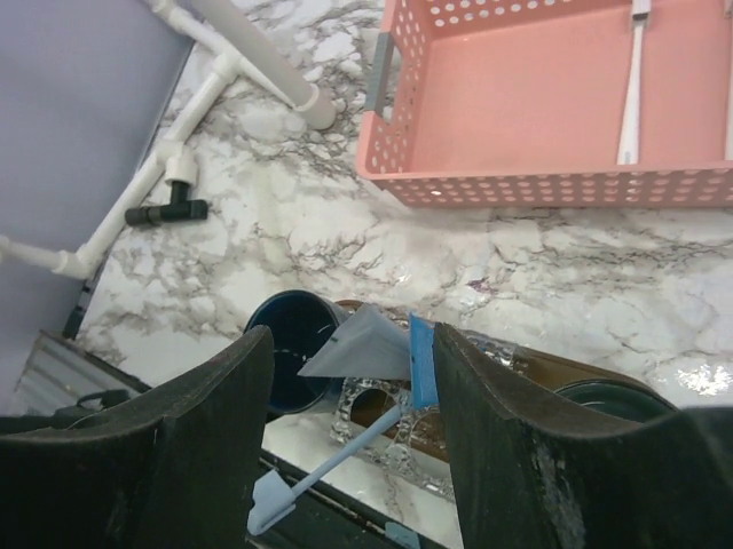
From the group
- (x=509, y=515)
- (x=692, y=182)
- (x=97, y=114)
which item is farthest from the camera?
(x=97, y=114)

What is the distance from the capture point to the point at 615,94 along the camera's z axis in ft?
1.235

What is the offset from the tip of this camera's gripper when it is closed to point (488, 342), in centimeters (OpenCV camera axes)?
(7.7, 1.9, 11.9)

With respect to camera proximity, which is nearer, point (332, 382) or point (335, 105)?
point (332, 382)

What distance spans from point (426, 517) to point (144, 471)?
348 mm

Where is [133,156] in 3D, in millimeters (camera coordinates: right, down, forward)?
(-371, -191, 698)

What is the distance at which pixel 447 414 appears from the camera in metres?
0.120

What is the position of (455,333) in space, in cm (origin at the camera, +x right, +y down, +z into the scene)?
(2.5, 1.6, 13.3)

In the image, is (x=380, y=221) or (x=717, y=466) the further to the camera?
(x=380, y=221)

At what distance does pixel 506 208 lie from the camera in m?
0.395

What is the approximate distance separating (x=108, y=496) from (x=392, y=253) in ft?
1.261

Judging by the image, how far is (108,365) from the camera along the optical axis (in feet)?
1.880

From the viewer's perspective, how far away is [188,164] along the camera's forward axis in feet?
1.859

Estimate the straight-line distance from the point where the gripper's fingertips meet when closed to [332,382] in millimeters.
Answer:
163

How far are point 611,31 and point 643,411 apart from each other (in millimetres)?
338

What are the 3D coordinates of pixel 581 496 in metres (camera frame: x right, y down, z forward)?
(0.024, 0.025, 0.051)

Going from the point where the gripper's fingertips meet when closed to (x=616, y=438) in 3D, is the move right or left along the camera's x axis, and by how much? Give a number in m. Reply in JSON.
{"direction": "right", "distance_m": 0.029}

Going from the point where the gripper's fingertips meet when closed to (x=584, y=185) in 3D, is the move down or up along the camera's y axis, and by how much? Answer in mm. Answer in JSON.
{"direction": "up", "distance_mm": 85}

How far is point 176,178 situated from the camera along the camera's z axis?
55.4 cm

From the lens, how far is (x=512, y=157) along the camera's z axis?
1.319 ft

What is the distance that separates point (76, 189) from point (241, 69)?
0.984ft

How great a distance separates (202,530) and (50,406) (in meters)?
0.662

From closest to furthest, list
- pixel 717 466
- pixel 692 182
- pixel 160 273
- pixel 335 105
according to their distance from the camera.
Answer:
pixel 717 466, pixel 692 182, pixel 335 105, pixel 160 273

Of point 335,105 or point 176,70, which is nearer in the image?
point 335,105

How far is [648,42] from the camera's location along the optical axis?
14.78 inches

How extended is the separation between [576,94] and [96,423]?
433 millimetres

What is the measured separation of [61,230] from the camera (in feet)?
2.082
